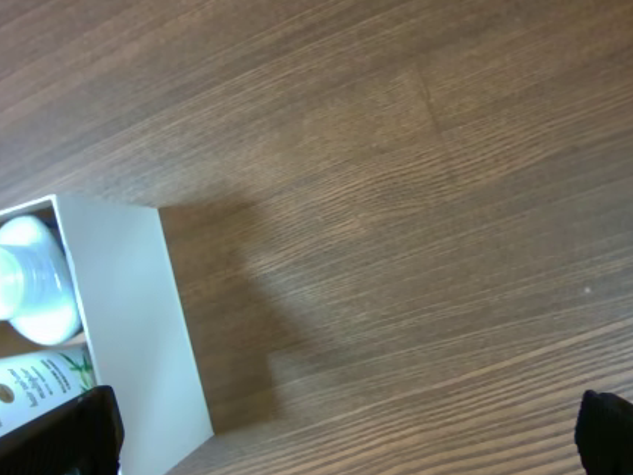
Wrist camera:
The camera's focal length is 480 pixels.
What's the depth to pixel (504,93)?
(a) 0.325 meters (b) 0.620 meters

a

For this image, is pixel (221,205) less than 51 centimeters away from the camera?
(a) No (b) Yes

b

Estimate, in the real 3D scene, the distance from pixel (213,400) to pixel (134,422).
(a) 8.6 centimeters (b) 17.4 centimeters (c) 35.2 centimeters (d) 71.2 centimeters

a

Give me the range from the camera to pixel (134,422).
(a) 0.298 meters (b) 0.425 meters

a

